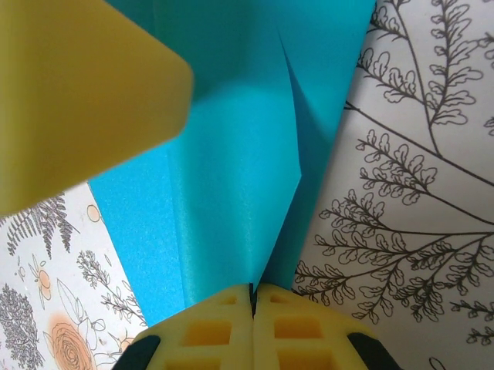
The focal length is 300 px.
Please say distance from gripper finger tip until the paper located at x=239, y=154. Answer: roughly 45 millimeters
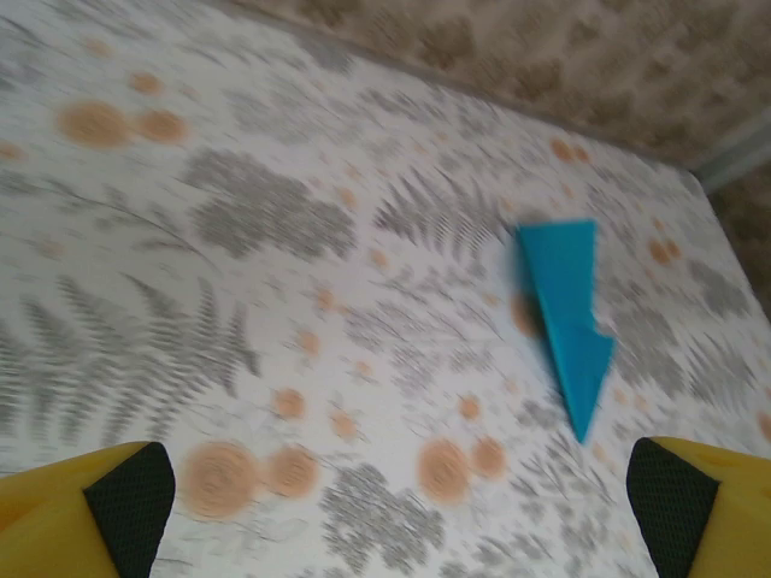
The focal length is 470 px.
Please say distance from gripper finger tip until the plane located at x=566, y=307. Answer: roughly 360 millimeters
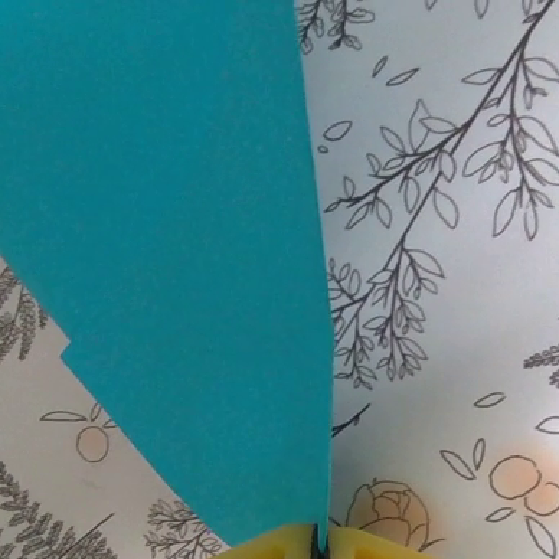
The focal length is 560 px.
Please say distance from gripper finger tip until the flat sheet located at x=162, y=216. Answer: roughly 68 millimeters
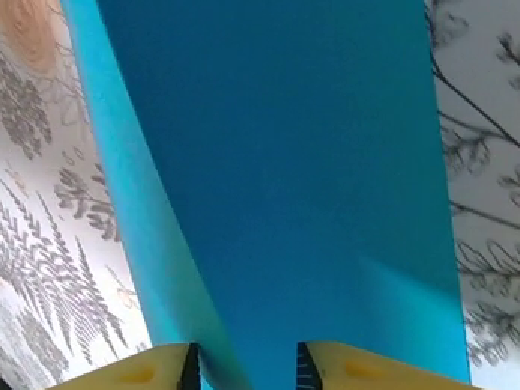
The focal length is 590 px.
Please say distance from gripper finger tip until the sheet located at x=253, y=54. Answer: roughly 50 millimeters
